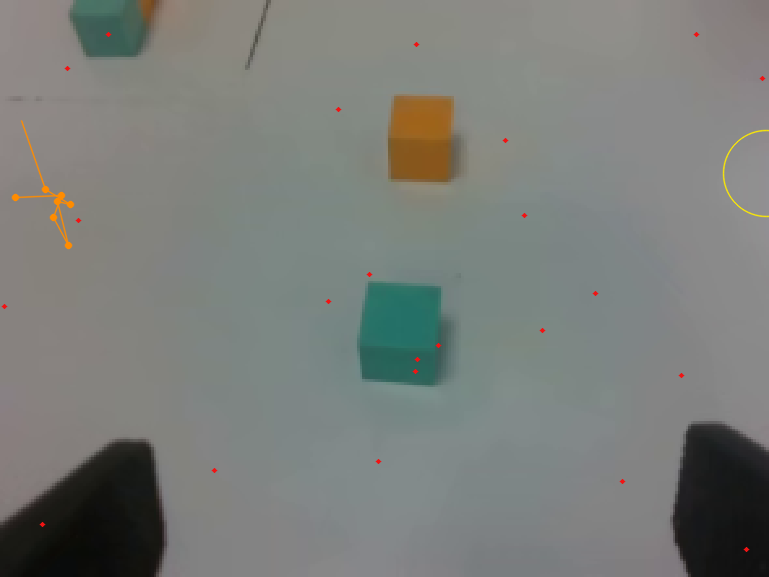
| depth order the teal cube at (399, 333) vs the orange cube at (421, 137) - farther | The orange cube. |
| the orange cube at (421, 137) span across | 3.9 centimeters. |
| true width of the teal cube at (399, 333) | 4.1 centimeters. |
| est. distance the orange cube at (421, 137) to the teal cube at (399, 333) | 14.7 centimeters. |
